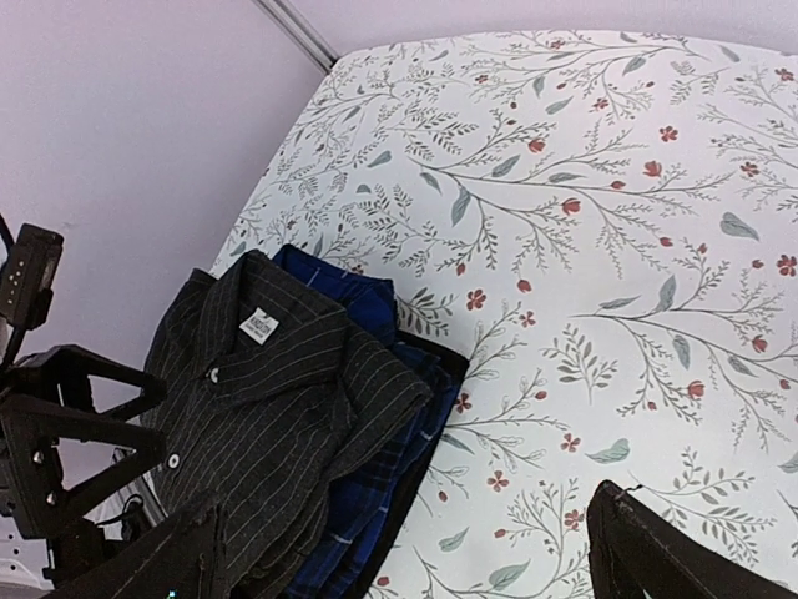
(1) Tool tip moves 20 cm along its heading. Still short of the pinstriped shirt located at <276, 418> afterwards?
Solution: no
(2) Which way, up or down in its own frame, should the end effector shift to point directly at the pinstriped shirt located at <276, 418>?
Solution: down
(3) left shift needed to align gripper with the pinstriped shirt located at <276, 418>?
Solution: yes
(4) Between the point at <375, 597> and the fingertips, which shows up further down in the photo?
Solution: the point at <375, 597>
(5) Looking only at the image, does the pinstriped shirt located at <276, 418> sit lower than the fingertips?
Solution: no
